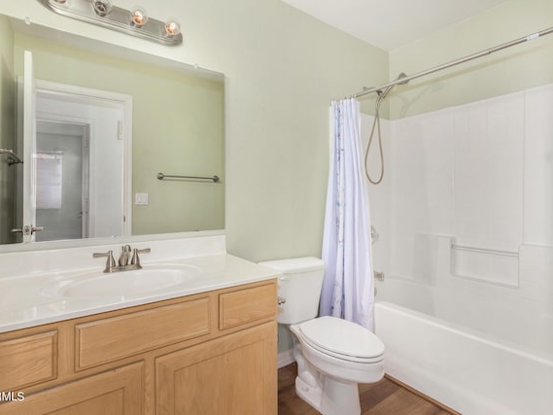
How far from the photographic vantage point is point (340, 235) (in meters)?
2.03

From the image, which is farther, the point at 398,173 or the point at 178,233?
the point at 398,173

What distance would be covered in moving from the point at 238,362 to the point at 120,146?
112 centimetres

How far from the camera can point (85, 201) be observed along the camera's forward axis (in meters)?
1.31

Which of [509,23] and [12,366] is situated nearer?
[12,366]

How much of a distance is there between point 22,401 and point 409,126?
9.25 ft

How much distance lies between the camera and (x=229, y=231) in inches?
68.7

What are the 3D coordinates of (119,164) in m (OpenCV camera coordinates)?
(-0.76, -0.21, 1.41)

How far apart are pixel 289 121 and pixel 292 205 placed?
1.85ft

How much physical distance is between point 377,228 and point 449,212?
545 millimetres

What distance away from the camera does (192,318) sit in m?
1.05

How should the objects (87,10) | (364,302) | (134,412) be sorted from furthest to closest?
(364,302), (87,10), (134,412)

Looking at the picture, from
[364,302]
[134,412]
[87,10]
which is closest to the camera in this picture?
[134,412]

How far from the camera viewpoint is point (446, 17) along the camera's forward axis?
2.20 meters

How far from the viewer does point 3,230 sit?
1139 millimetres

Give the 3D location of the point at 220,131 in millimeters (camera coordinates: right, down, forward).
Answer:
(-328, -439, 1709)

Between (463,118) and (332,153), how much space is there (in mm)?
1033

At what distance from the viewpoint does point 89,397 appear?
0.86 m

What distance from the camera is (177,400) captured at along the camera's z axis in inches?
40.0

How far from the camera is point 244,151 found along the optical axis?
70.7 inches

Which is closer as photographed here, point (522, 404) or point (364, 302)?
point (522, 404)

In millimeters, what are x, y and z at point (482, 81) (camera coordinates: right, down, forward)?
(1485, -912, 2191)

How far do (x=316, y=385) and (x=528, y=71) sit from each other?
2393mm
